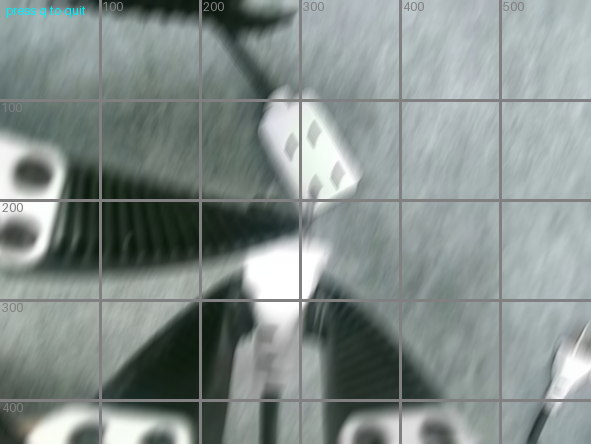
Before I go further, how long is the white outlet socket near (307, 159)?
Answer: 2.3 inches.
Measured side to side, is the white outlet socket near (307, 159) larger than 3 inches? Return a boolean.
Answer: False
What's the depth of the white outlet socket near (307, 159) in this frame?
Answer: 7.9 inches.
